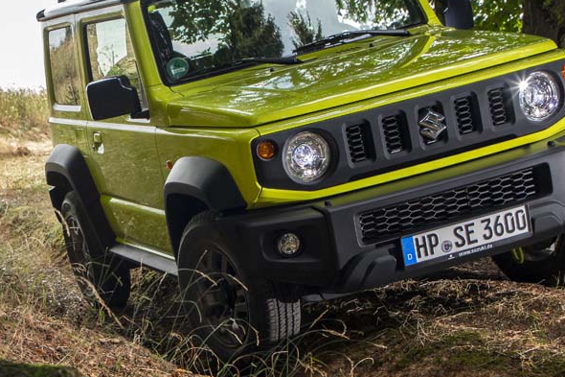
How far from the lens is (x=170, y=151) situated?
5578mm

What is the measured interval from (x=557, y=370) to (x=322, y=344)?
1.38 metres

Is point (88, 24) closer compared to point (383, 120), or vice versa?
point (383, 120)

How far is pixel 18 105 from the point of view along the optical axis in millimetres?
18418

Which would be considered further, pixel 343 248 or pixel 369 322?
pixel 369 322

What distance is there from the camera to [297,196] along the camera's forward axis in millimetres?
4832

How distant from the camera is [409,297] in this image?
619 centimetres

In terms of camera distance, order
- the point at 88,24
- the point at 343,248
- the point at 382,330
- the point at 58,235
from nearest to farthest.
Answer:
the point at 343,248 < the point at 382,330 < the point at 88,24 < the point at 58,235

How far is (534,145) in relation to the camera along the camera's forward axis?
5241 millimetres

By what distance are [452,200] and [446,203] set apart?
4cm

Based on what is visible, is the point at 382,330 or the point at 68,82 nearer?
the point at 382,330

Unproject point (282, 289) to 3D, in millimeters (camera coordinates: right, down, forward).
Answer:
(-3, 502, 5150)

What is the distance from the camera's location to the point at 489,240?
5054 millimetres

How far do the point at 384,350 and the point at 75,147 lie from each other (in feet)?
9.67

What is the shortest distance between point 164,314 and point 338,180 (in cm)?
296

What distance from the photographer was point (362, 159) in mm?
4929

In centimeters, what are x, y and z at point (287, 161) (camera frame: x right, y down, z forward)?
(2, -13, 480)

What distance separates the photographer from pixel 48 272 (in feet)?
24.1

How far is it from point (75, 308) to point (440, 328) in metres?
2.52

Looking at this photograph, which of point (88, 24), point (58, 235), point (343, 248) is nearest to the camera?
point (343, 248)

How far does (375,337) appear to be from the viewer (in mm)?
5568

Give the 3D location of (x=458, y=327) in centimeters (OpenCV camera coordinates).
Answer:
(92, 73, 542)

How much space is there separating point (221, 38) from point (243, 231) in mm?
1458
